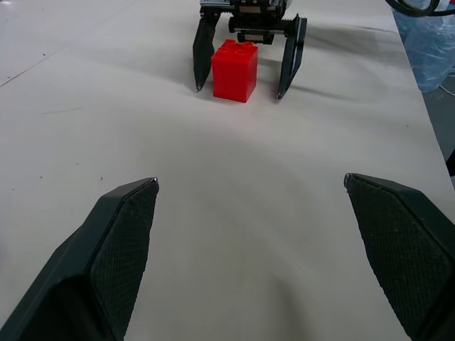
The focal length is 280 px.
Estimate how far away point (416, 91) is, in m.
0.260
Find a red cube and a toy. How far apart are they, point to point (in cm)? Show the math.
Red cube: at (234, 62), depth: about 21.8 cm
Toy: at (257, 19), depth: about 25.7 cm
Gap in the image plane: about 5.9 cm
Depth gap = 25.7 - 21.8 = 3.9 cm
Distance = sqrt(gap in the image plane^2 + depth gap^2) = sqrt(5.9^2 + 3.9^2) = 7.1 cm
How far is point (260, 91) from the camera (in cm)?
25.6
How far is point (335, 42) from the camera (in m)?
0.330
